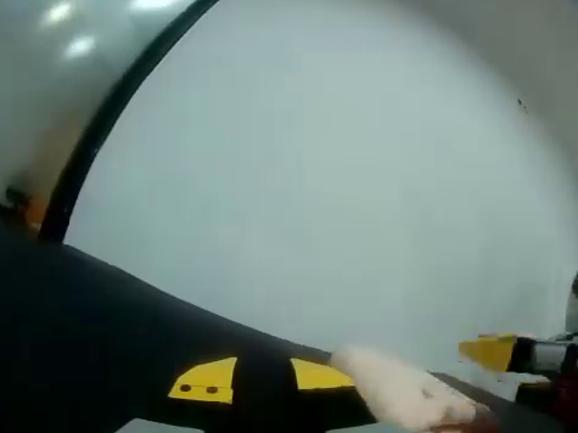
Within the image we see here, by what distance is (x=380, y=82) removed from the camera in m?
0.760

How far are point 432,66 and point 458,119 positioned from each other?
27.4 cm

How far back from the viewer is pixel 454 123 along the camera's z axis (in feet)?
2.582

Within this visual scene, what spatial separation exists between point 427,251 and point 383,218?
0.571ft

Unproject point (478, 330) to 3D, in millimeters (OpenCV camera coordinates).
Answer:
(680, 366, 654)

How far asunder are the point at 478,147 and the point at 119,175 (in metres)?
1.227

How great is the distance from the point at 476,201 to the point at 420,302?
1.406ft

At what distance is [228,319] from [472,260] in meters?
0.778

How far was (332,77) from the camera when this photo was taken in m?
0.731

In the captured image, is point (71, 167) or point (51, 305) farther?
point (71, 167)

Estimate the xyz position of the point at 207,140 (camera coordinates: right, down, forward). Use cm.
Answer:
(-20.8, -20.3, 63.1)

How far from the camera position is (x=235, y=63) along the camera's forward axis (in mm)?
692

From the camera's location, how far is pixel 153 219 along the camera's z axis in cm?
57.3

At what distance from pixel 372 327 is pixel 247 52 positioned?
0.897 metres

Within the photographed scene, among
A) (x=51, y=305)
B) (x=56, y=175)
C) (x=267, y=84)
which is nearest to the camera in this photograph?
(x=51, y=305)

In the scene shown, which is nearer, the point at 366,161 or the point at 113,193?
the point at 113,193

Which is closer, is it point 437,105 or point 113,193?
point 113,193

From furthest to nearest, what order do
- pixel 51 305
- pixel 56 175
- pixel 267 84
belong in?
pixel 267 84 > pixel 56 175 > pixel 51 305

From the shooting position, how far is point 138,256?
1.804 feet

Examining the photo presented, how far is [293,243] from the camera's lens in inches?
24.19

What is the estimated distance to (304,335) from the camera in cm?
57.6

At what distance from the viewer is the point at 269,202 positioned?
0.625 meters

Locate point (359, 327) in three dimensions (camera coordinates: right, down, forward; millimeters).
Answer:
(186, 280, 600)
